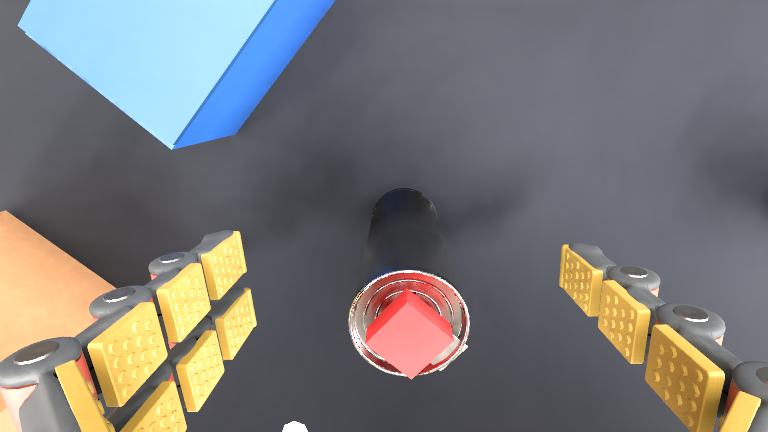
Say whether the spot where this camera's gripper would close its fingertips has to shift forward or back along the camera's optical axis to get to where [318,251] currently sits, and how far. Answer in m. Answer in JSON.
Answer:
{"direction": "forward", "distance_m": 0.092}

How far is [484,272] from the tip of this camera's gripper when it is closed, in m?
0.110

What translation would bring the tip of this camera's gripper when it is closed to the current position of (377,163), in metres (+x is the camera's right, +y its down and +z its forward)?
(-0.011, -0.055, 0.074)

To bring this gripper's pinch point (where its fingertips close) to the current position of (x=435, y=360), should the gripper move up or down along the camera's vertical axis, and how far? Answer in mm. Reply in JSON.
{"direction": "down", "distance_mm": 28}

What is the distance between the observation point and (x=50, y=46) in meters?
0.157

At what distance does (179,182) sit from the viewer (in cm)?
24.9

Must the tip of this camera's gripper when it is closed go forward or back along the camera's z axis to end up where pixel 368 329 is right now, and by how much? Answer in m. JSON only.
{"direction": "back", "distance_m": 0.033}

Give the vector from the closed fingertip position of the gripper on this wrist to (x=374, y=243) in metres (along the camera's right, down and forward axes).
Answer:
(-0.011, -0.012, 0.004)

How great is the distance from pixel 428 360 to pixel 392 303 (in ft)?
0.070

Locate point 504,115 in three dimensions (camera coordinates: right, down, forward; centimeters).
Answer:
(7.0, -5.8, 23.0)

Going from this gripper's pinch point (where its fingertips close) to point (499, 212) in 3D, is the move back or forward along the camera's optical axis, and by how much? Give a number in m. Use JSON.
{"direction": "forward", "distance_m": 0.080}

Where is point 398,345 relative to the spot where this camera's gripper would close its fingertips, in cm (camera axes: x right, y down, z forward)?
(-0.3, 1.8, -4.0)

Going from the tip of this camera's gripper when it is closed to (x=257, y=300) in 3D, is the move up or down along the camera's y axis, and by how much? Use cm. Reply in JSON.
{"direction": "down", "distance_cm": 3.4}

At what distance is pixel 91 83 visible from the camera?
0.540ft

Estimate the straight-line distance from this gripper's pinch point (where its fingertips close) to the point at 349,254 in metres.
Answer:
0.096

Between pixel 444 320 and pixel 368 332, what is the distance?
0.085 ft

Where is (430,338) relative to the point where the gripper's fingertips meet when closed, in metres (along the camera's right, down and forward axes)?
(0.008, 0.015, -0.041)

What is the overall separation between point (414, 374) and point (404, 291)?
2.7 cm

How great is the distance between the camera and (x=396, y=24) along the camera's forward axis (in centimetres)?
21.8

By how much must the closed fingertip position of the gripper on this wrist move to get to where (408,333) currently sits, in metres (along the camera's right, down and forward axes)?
(0.001, 0.014, -0.041)
